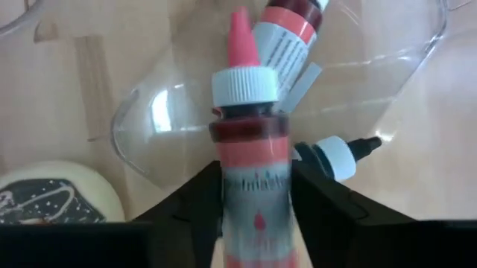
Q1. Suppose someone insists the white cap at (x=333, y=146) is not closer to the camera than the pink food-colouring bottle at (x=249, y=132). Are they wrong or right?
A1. right

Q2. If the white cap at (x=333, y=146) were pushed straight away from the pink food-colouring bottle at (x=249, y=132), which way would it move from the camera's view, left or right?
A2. right

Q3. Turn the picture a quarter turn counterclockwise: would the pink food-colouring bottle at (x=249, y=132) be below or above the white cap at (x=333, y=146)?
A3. below

